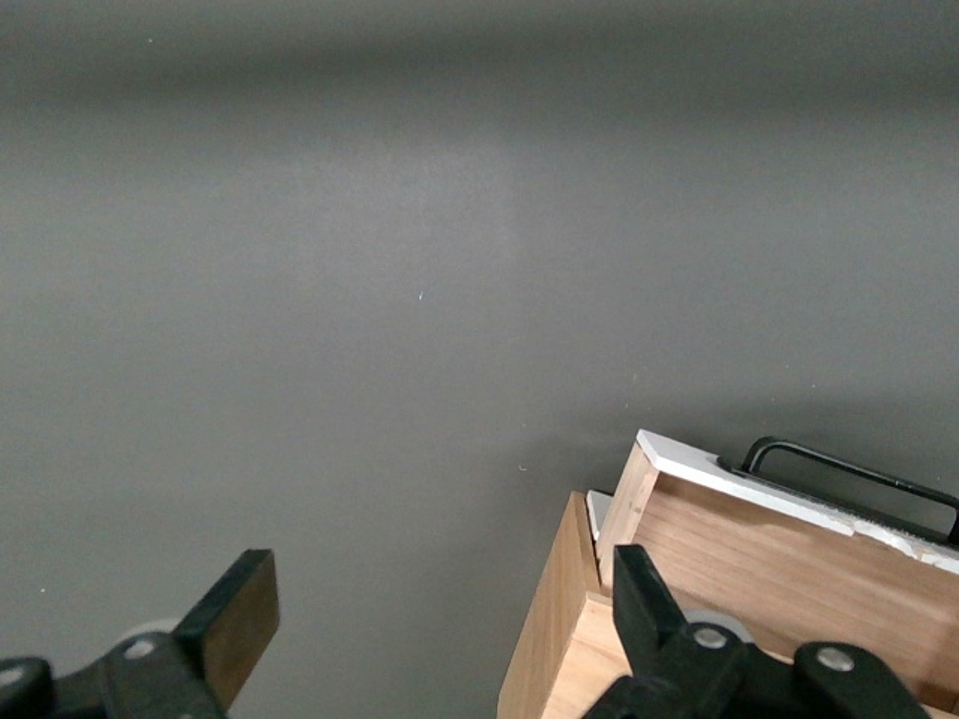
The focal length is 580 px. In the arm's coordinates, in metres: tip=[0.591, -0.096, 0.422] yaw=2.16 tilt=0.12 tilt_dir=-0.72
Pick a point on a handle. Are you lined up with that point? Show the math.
Handle: pixel (764, 445)
Going straight down, the gripper lands at: (522, 376)
Error right in the picture: about 0.185 m
Error up in the picture: about -0.030 m
Picture right, in the arm's axes = (cos(yaw), sin(yaw)) = (cos(2.16), sin(2.16)) = (-0.556, 0.831)
Picture up, in the arm's axes = (-sin(yaw), cos(yaw)) = (-0.831, -0.556)
Move = error right * picture right + error up * picture up = 0.185 * (-0.556, 0.831) + (-0.030) * (-0.831, -0.556) = (-0.078, 0.170) m
Target = tip + move = (0.591, -0.096) + (-0.078, 0.170) = (0.513, 0.074) m
Distance to move = sqrt((-0.078)^2 + 0.170^2) = 0.187 m
Lined up (within 0.02 m)? 0.187 >= 0.02, so no
